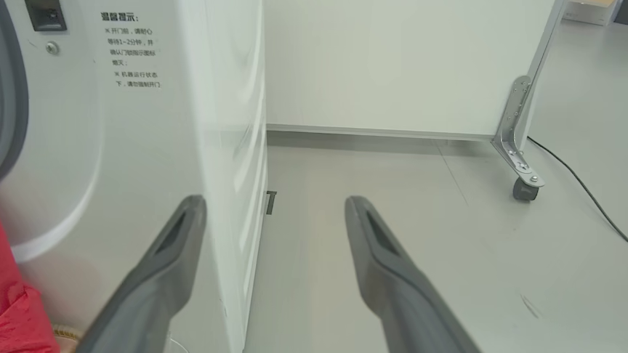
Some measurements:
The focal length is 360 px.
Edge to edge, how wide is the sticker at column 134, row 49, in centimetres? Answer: I'd say 3 cm.
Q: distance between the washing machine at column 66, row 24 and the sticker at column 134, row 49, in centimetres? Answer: I'd say 5 cm.
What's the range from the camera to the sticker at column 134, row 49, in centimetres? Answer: Looks like 22 cm.
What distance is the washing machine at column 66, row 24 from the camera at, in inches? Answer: Roughly 9 in.
